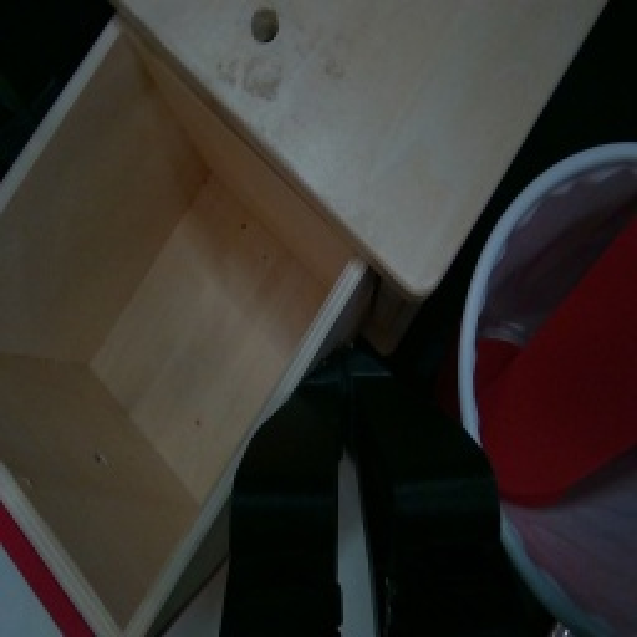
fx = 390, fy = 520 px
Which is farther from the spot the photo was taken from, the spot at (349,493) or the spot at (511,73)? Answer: spot at (349,493)
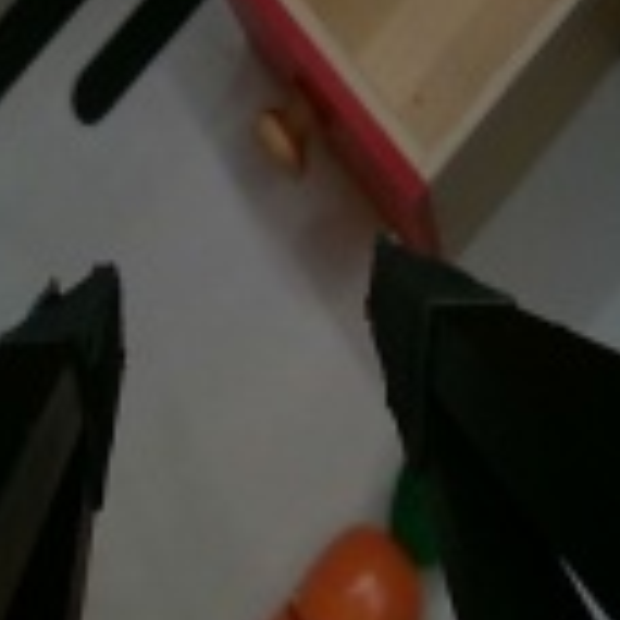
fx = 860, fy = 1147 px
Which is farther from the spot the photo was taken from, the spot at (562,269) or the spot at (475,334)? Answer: spot at (562,269)
